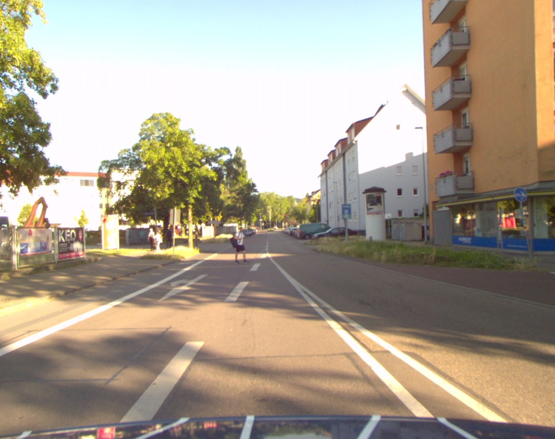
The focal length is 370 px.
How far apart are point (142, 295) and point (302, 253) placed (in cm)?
1535

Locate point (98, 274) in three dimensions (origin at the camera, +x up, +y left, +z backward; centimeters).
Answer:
(-218, 712, -1407)

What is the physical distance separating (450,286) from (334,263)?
7.17 meters

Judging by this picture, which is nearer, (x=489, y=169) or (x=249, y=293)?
(x=249, y=293)

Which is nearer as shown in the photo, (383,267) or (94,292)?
(94,292)

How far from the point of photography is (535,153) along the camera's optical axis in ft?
55.1

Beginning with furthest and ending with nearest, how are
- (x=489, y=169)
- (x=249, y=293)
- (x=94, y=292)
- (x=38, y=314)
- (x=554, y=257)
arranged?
1. (x=489, y=169)
2. (x=554, y=257)
3. (x=94, y=292)
4. (x=249, y=293)
5. (x=38, y=314)

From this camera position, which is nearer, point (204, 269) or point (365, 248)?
point (204, 269)

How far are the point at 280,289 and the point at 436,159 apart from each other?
2086 cm

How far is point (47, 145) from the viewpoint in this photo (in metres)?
13.3

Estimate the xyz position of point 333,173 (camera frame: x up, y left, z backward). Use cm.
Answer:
(805, -953, -6793)

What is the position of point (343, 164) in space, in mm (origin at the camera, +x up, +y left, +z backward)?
(8438, -9755, -58774)

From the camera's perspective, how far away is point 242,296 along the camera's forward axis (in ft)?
30.3

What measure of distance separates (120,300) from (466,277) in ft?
34.4

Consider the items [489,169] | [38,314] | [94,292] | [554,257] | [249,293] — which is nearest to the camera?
[38,314]

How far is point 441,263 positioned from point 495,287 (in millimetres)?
4144

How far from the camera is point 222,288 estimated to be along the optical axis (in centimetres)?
1067

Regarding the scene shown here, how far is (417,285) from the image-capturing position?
1107cm

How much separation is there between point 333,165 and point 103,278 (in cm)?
5686

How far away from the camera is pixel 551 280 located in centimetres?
1128

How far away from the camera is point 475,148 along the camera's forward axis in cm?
2203

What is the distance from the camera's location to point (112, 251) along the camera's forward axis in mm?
24296

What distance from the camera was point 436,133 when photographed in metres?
27.0
